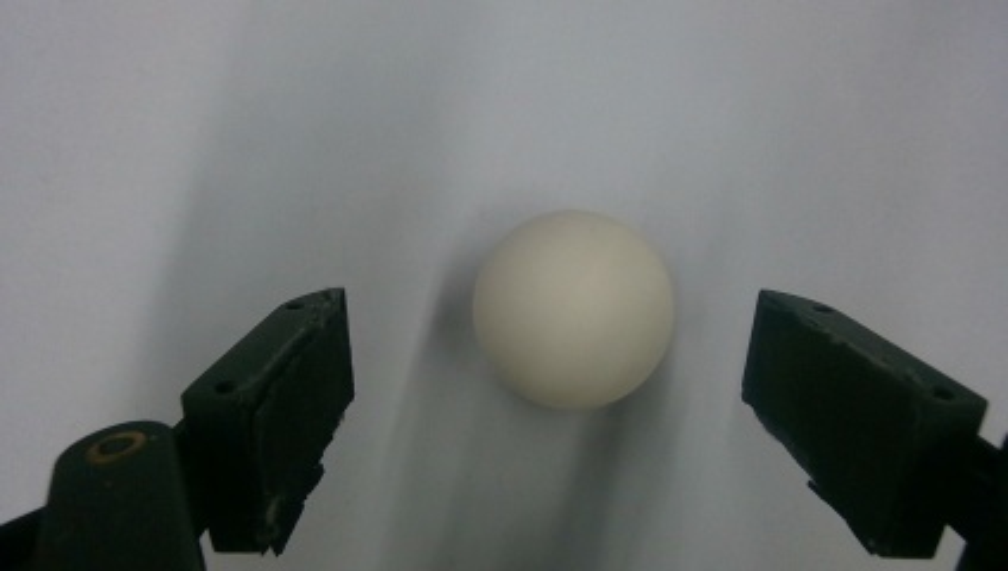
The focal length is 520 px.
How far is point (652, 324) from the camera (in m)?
0.097
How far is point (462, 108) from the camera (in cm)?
13.8
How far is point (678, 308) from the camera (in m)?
0.127
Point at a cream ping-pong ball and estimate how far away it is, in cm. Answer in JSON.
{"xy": [574, 310], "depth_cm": 9.1}
